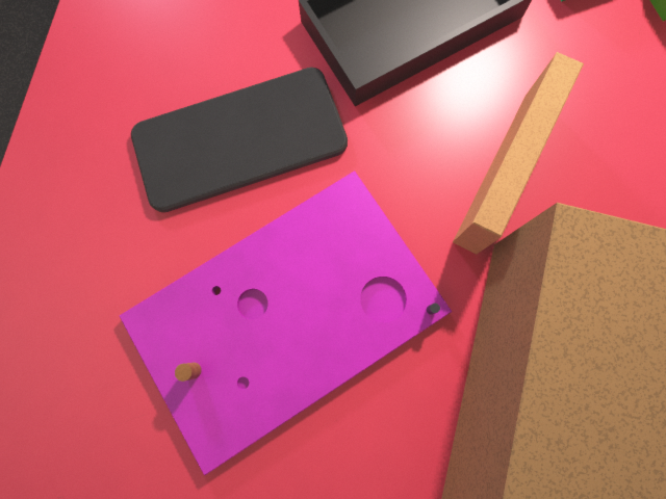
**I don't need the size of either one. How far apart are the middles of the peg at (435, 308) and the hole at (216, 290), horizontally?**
roughly 13.7 cm

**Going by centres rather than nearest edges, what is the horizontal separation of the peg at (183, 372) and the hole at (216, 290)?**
roughly 5.1 cm

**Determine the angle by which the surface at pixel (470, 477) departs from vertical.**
roughly 0 degrees

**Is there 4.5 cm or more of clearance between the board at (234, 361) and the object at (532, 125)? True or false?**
false

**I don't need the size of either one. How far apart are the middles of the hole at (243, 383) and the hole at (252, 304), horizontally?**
roughly 4.9 cm

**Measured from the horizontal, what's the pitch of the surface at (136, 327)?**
roughly 0 degrees

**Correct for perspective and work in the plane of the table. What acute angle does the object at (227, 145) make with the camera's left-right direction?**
roughly 19 degrees

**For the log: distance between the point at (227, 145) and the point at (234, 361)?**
roughly 14.5 cm

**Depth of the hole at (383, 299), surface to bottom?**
roughly 0.4 cm

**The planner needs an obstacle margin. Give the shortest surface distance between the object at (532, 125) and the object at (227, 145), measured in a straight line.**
roughly 9.3 cm

